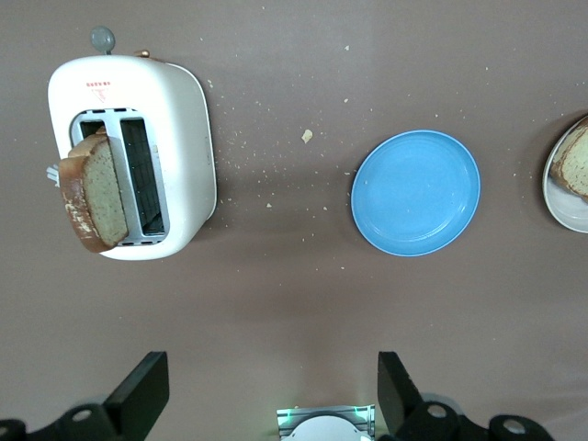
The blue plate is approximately 19.7 centimetres in width.
